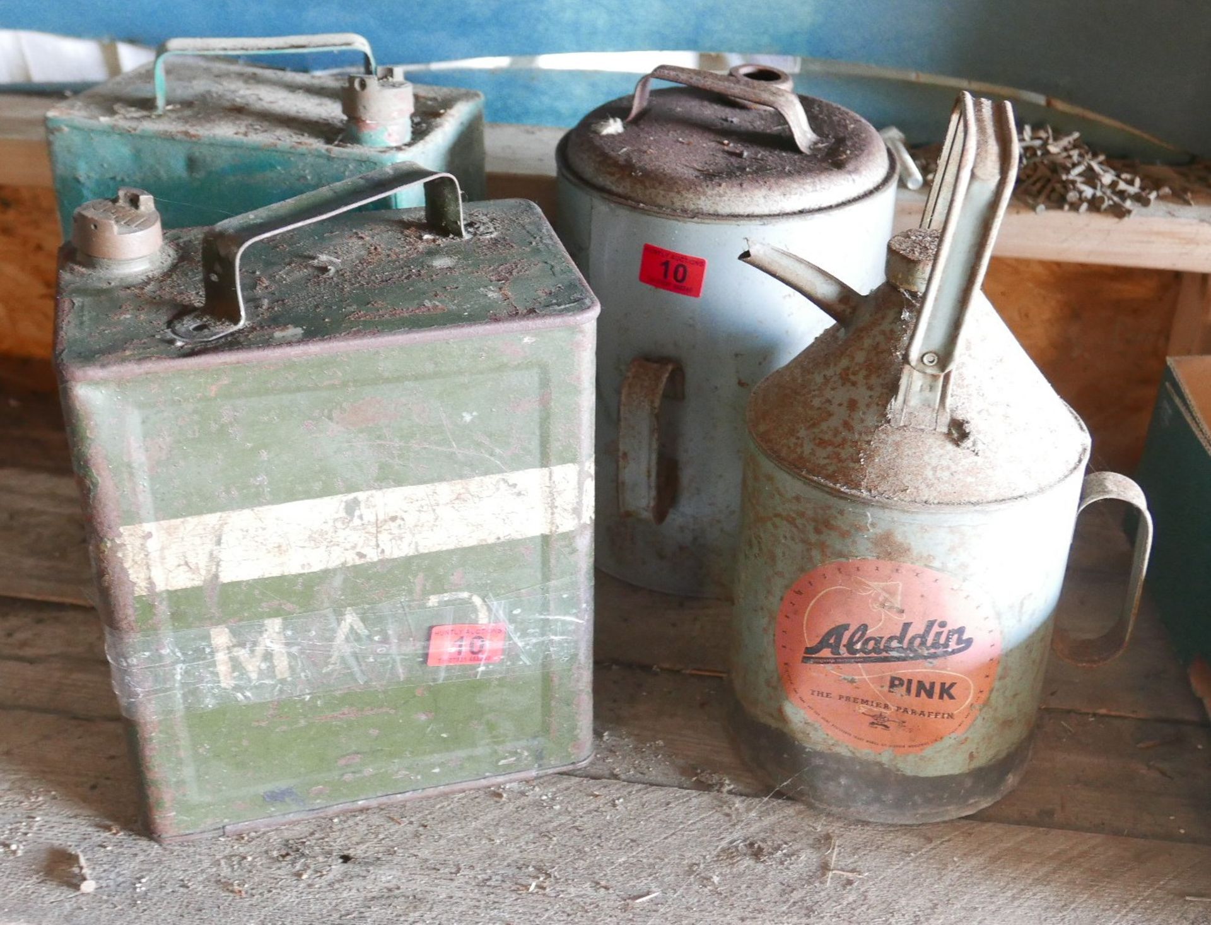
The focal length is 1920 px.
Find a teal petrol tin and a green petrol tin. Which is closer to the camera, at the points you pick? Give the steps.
Teal petrol tin: pixel (253, 131), depth ≈ 107.6 cm
Green petrol tin: pixel (332, 498), depth ≈ 93.0 cm
Depths: 93.0 < 107.6
Closer: green petrol tin
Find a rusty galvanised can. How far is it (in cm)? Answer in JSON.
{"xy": [913, 523], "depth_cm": 94.7}
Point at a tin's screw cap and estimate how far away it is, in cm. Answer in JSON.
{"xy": [118, 226], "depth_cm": 93.0}
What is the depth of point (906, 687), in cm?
99.4
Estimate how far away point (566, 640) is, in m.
1.01
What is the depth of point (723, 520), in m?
1.18
